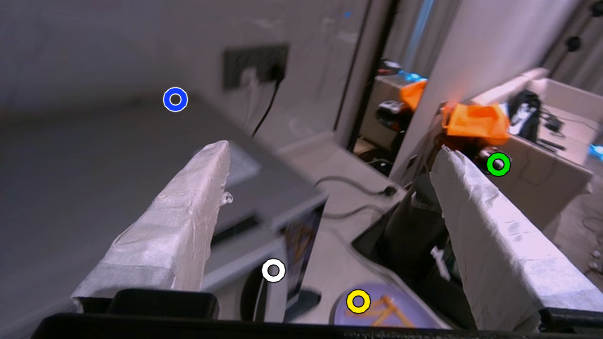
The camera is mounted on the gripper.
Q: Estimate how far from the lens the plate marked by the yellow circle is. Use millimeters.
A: Around 574mm
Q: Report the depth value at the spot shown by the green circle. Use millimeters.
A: Around 1751mm
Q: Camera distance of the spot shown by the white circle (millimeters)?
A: Around 331mm
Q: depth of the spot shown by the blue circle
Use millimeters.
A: Around 577mm
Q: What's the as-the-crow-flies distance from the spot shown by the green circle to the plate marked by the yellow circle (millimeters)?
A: Around 1589mm
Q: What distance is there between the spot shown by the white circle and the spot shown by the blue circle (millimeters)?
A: Around 407mm
